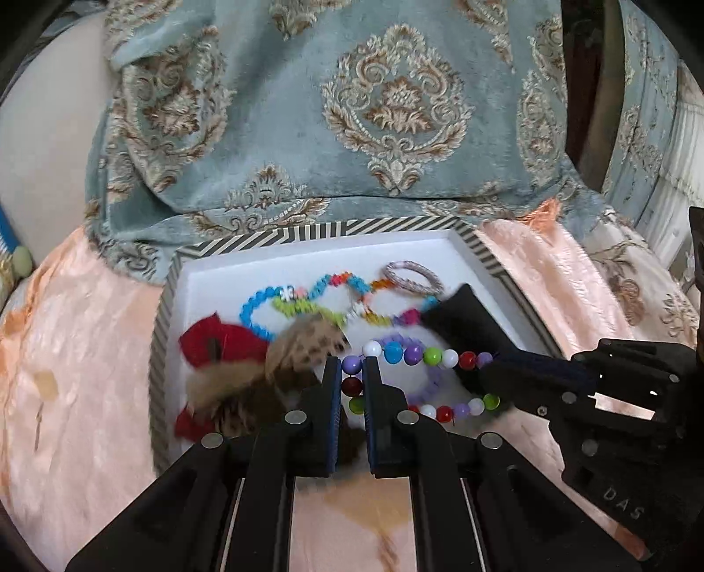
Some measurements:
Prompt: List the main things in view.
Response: Tray, beaded bracelets, bunched fabric pieces, patterned blue fabric, pink fabric, black gripper

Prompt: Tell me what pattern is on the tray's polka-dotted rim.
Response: The tray's rim is not polka-dotted; it has dark and light stripes.

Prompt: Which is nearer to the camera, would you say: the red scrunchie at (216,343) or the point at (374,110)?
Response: the red scrunchie

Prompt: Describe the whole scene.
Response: A white tray with a striped rim sits on pale pink fabric, holding colorful beaded bracelets and bunched pieces of red, brown and black fabric. Behind it hangs blue fabric with an ornate medallion pattern. A black gripper reaches in from the bottom of the view, with a beaded bracelet at its fingertips.

